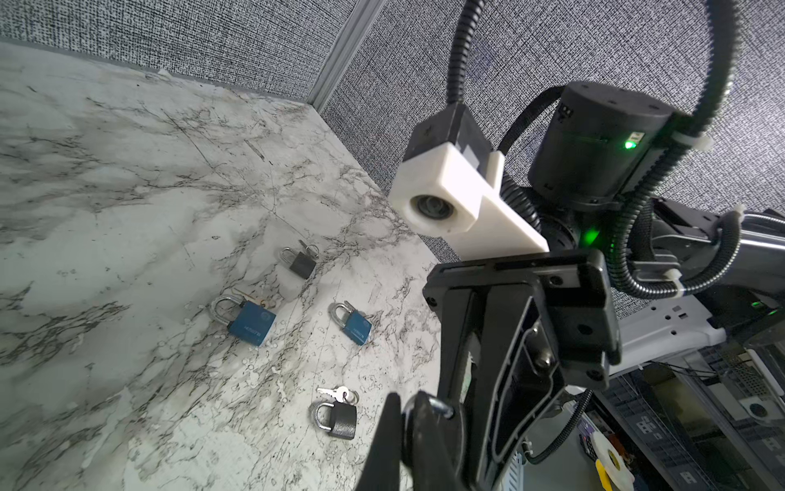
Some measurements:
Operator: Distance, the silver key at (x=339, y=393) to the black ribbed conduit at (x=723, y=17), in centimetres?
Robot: Just about 38.2 centimetres.
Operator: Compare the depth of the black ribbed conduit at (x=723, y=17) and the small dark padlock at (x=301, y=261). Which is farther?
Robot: The small dark padlock, I'd say.
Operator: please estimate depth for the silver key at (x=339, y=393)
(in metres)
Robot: Approximately 0.328 metres.
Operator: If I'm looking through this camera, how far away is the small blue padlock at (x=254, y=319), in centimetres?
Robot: The camera is 29.5 centimetres from the small blue padlock at (x=254, y=319).
